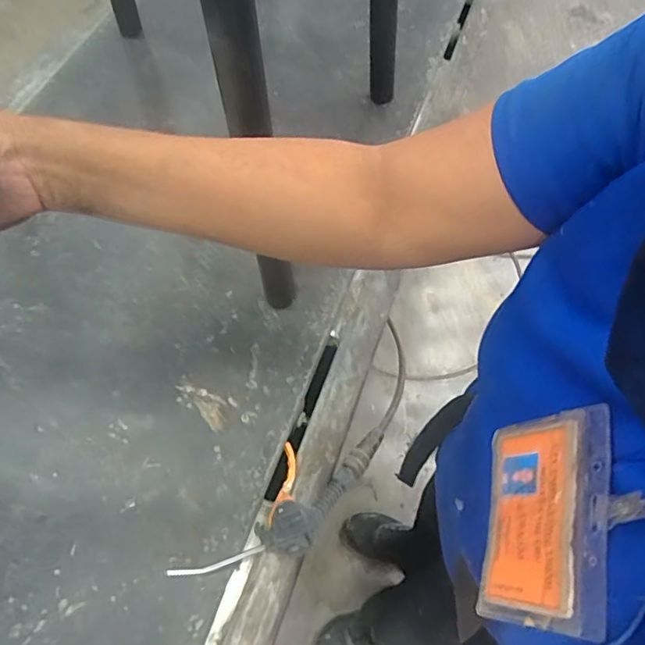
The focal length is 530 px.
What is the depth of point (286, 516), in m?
0.57
